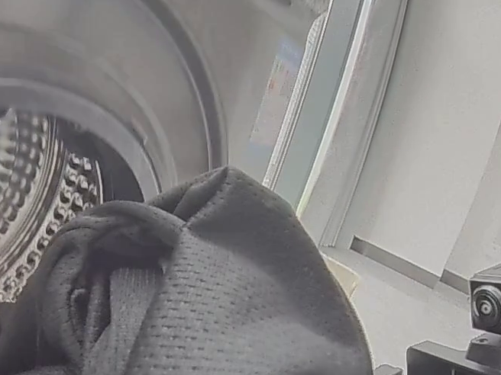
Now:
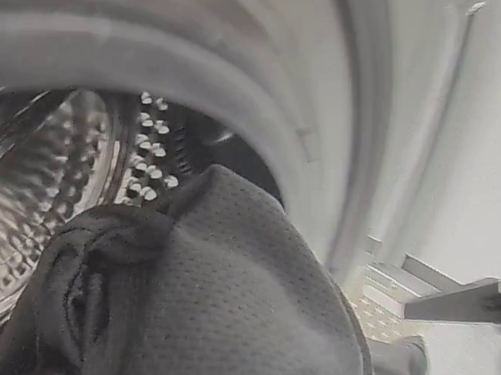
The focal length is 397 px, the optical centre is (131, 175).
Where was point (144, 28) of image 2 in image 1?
[14, 83]
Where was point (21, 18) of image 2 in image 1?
out of view
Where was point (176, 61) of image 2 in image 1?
[32, 96]
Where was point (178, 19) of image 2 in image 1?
[33, 76]
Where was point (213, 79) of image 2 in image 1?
[56, 102]
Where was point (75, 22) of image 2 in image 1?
out of view
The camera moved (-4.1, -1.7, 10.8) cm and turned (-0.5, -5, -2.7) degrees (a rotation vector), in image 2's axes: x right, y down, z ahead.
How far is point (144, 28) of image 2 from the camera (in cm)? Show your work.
Same point in image 1: (14, 83)
Lens distortion: too large to triangulate
Depth ~ 8.2 cm
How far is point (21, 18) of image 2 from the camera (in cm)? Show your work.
Same point in image 1: out of view, so can't triangulate
Depth ~ 6.5 cm
